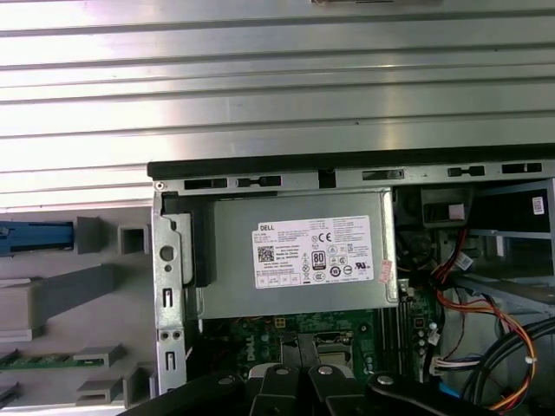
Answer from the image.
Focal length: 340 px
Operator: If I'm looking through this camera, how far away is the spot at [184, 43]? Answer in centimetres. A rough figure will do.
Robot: 39
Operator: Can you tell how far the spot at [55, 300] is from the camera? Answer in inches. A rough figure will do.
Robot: 10
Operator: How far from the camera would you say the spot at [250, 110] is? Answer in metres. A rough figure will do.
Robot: 0.39
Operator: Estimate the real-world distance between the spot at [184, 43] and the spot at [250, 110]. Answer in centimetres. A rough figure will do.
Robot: 11
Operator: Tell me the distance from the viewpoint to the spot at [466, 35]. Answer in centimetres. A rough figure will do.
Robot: 39
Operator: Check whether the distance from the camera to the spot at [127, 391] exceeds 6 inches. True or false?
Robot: true
